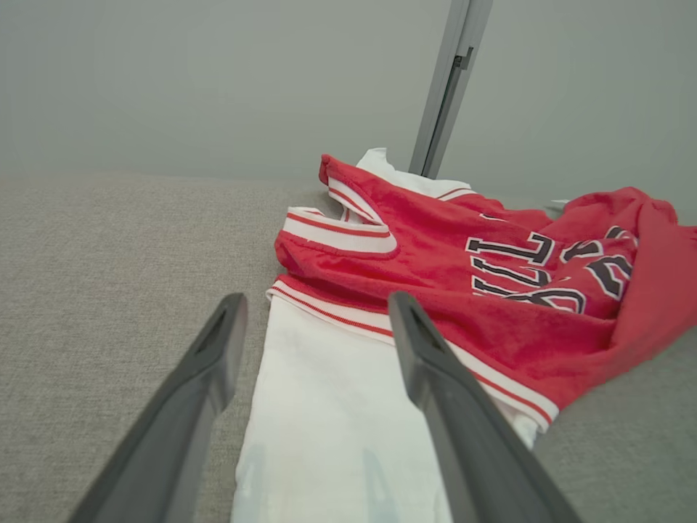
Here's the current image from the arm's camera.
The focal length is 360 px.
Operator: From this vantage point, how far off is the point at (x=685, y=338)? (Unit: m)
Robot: 0.250 m
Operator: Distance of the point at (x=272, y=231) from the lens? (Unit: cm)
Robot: 28.7 cm
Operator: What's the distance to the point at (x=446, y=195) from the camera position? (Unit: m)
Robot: 0.361 m
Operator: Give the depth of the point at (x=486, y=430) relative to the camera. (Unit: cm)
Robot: 6.4 cm
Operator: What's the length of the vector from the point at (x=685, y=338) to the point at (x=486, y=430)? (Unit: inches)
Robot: 11.0 in
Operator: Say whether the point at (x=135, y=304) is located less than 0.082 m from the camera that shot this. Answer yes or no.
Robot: No
